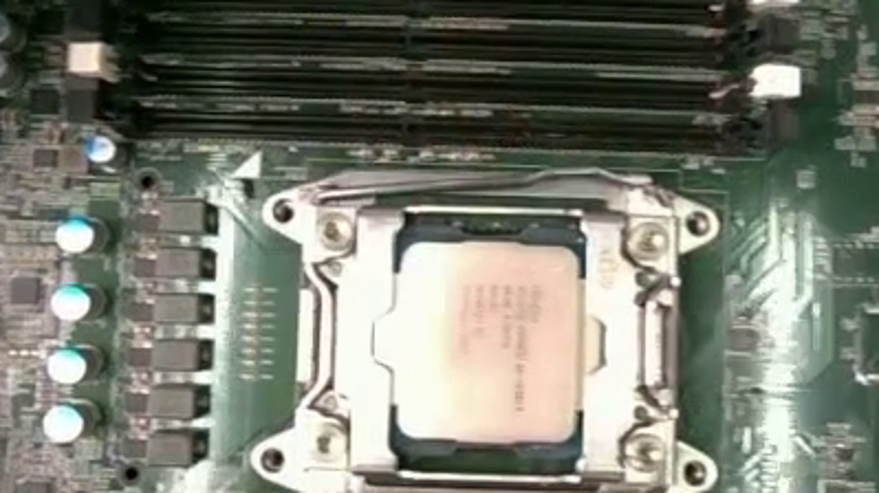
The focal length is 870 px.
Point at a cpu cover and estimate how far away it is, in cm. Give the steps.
Location: (338, 353)
Edges: (483, 177), (483, 483)
Span in the image = 483 − 177 = 306 px
Physical span ≈ 6.8 cm
Depth = focal length × physical span / span in the image = 870 × 6.8 / 306 = 19.3 cm
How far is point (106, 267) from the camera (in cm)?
19.8
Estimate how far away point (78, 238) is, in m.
0.190
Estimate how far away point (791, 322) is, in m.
0.197
